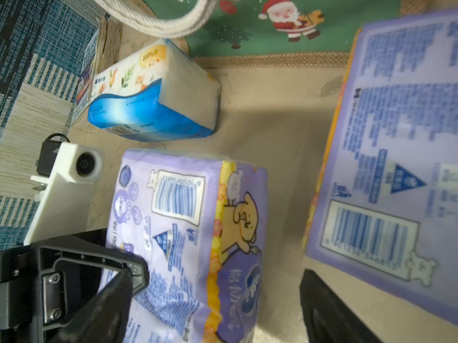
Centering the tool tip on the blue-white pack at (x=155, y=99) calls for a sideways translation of 5 centimetres left.
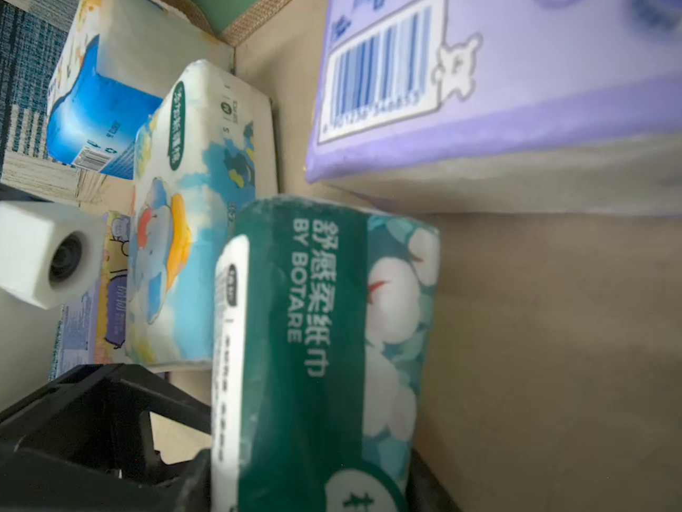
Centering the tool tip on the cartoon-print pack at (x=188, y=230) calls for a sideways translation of 5 centimetres left.
